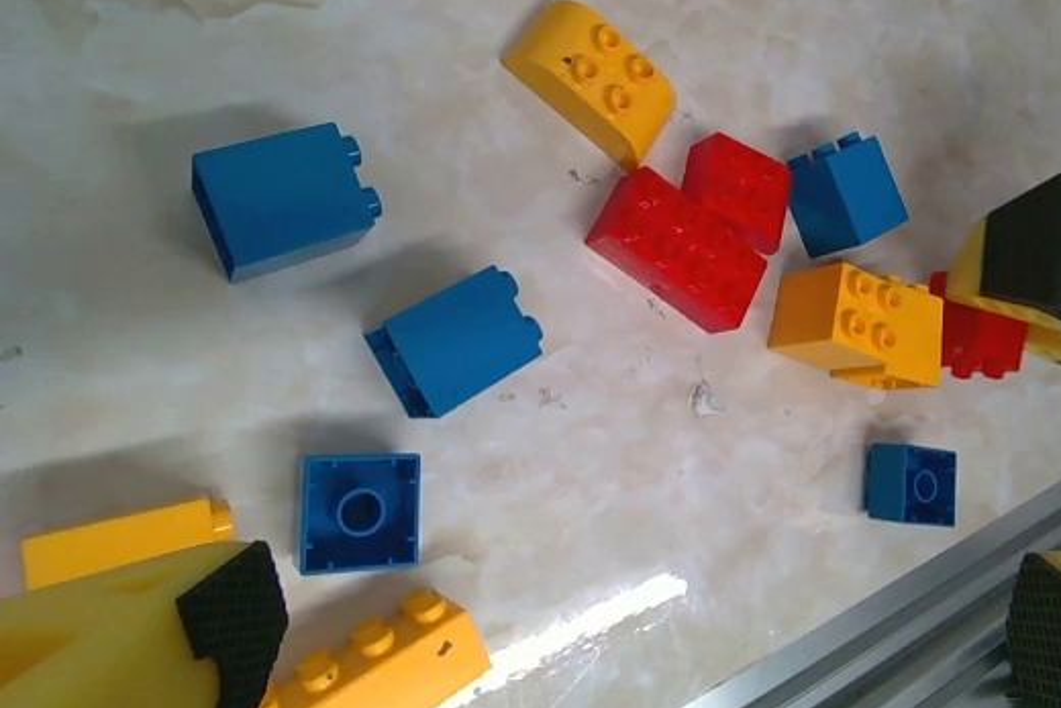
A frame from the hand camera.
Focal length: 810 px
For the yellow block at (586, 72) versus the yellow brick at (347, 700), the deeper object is the yellow block.
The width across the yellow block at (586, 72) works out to 0.035 m.
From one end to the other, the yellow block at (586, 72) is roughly 0.059 m.
